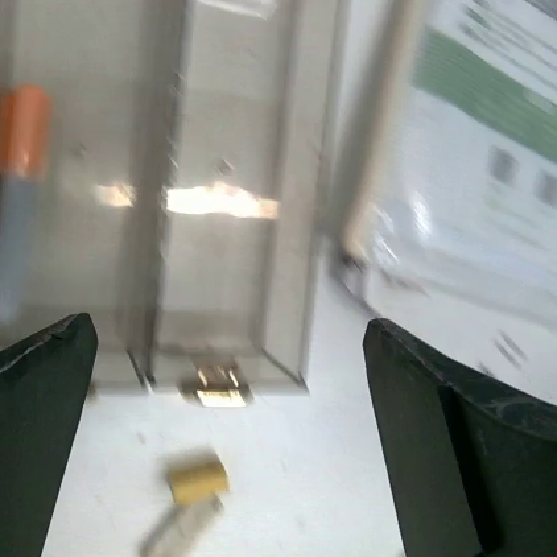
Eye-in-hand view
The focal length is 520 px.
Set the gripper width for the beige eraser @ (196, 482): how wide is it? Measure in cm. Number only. 2.0
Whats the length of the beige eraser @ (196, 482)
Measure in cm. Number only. 3.3
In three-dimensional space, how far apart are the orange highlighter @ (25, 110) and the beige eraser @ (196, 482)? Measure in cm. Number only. 22.2
